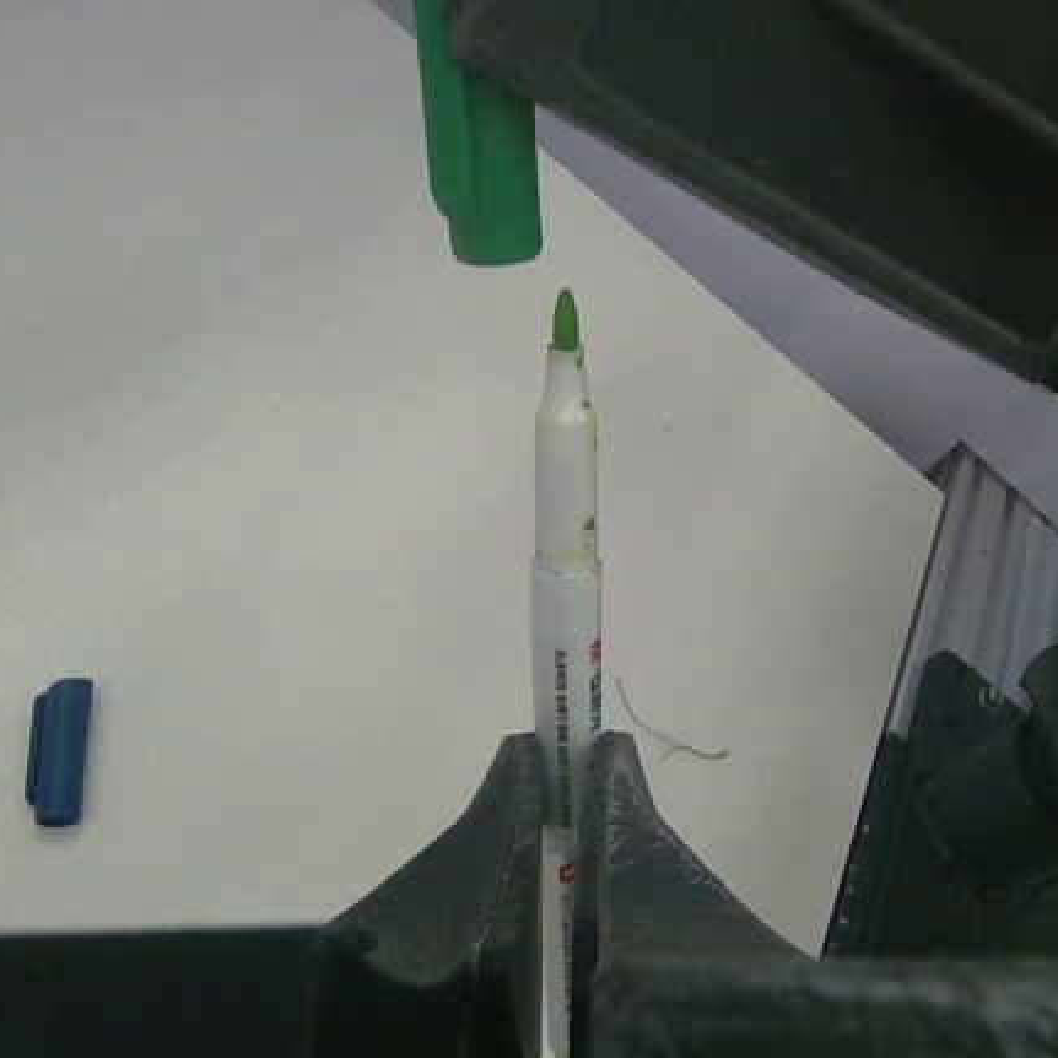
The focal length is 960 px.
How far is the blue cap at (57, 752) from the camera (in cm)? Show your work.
True span ~ 4.2 cm
Endpoints: (52, 826), (64, 677)
Span in pixels = sqrt((64 - 52)**2 + (826 - 677)**2) = 149 px
Distance from the camera = focal length * true span / span in pixels = 960 * 4.2 / 149 = 27.1 cm
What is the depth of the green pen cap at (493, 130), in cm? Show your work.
True span ~ 1.2 cm
Endpoints: (424, 137), (534, 126)
Span in pixels = sqrt((534 - 424)**2 + (137 - 126)**2) = 111 px
Distance from the camera = focal length * true span / span in pixels = 960 * 1.2 / 111 = 10.4 cm
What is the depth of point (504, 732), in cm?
35.1
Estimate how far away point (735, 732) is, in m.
0.41
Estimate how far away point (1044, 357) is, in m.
0.12
